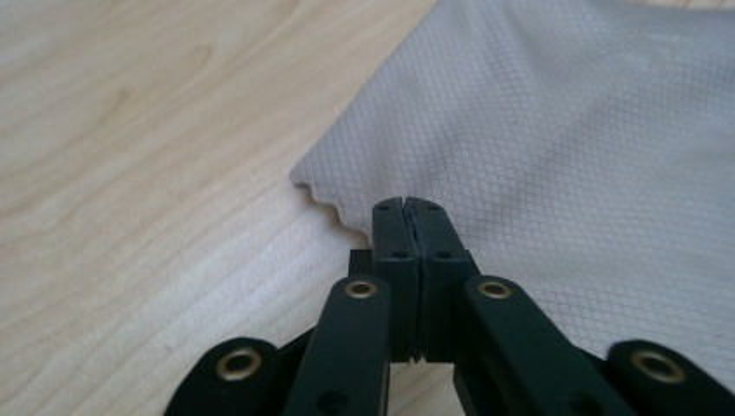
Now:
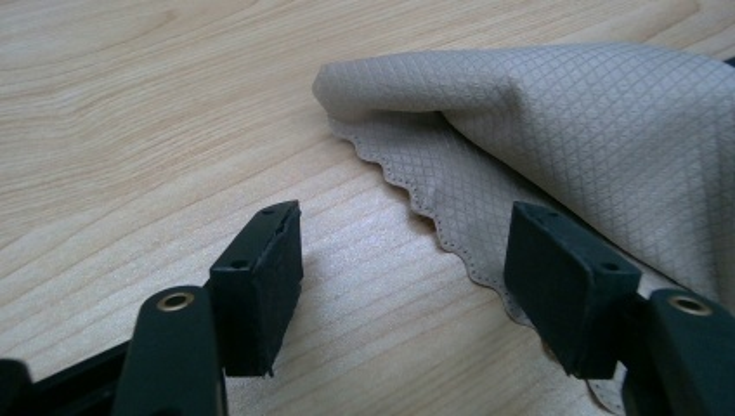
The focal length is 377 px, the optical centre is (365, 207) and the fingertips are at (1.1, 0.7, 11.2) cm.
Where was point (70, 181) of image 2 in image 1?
[73, 300]
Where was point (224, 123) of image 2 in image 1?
[202, 213]
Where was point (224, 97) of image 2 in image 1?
[196, 184]
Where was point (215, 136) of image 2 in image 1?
[197, 228]
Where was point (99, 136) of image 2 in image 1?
[88, 246]
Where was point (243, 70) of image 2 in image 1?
[208, 148]
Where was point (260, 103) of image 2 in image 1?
[232, 184]
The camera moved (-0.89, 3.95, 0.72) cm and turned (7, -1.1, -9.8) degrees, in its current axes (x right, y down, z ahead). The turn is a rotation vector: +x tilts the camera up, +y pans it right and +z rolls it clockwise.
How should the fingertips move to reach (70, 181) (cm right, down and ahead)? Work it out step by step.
Match in image 1: (73, 300)
Lens distortion: small
Without the rotation = (73, 300) rotated by (-7, 1.1, 9.8) degrees = (60, 296)
Parallax in y = 296 - 181 = 115 px
Pixels from centre = 296 - 207 = 89 px
Depth = (focal length × move down - pixels from centre × move ahead) / parallax = (377 × 3.95 - 89 × 0.72) / 115 = (1489.15 - 64.08) / 115 = 1425.07 / 115 = 12.4 cm
Right of the camera ≈ -9.9 cm
Down from the camera ≈ -0.9 cm
From the fingertips = (right, down, depth) - fingertips = (-9.9, -0.9, 12.4) - (1.1, 0.7, 11.2) = (-11.0, -1.6, 1.2) cm
Would the fingertips close on that exact spot? no
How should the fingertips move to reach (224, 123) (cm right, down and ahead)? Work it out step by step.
Match in image 1: (202, 213)
Lens distortion: small
Without the rotation = (202, 213) rotated by (-7, 1.1, 9.8) degrees = (207, 232)
Parallax in y = 232 - 123 = 109 px
Pixels from centre = 232 - 207 = 25 px
Depth = (focal length × move down - pixels from centre × move ahead) / parallax = (377 × 3.95 - 25 × 0.72) / 109 = (1489.15 - 18) / 109 = 1471.15 / 109 = 13.5 cm
Right of the camera = (x - centre x) × depth / focal length = (224 - 365) × 13.5 / 377 = -5.0 cm
Down from the camera = (y - centre y) × depth / focal length = (123 - 207) × 13.5 / 377 = -3.0 cm
From the fingertips = (right, down, depth) - fingertips = (-5.0, -3.0, 13.5) - (1.1, 0.7, 11.2) = (-6.1, -3.7, 2.3) cm
Would the fingertips close on that exact spot? no
